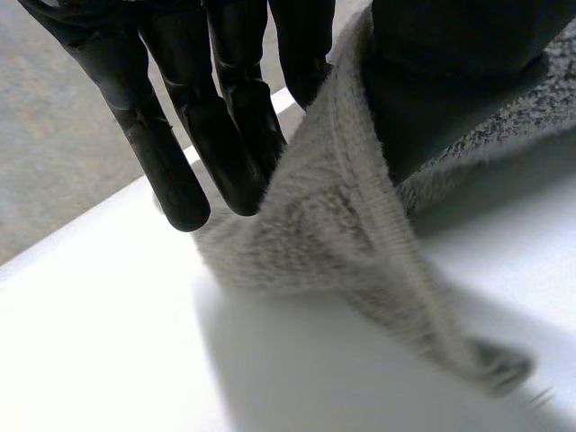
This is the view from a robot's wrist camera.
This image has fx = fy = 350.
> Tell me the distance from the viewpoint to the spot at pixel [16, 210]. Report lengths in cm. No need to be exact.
56 cm
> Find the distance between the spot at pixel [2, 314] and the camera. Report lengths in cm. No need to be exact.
33 cm
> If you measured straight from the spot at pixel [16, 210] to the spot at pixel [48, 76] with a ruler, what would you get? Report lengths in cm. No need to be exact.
22 cm
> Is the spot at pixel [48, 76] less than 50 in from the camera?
Yes
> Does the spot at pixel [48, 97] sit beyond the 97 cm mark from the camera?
No
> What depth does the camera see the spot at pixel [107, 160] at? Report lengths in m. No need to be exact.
0.60 m
